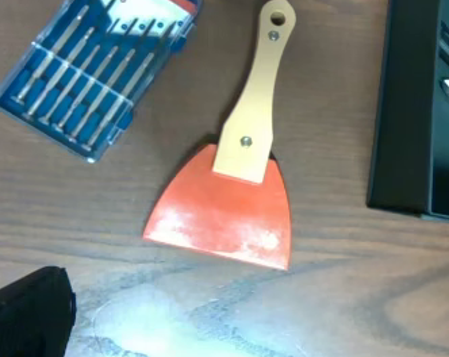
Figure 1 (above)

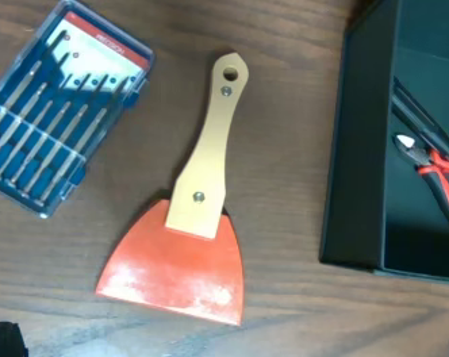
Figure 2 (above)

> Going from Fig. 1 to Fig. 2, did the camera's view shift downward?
no
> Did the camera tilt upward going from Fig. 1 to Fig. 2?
yes
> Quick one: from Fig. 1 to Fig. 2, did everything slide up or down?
down
